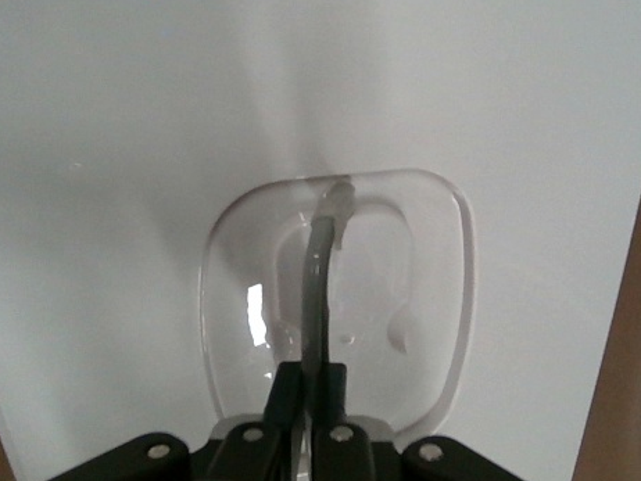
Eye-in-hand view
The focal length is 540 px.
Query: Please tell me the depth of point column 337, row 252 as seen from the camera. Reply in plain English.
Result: The distance from the camera to point column 337, row 252 comes out to 7.0 in.
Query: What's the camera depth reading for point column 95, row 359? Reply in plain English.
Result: From the lens, point column 95, row 359 is about 7.2 in away.
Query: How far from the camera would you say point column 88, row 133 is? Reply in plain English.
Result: The depth at point column 88, row 133 is 6.1 in.
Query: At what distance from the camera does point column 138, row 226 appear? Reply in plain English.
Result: The range from the camera to point column 138, row 226 is 6.7 in.
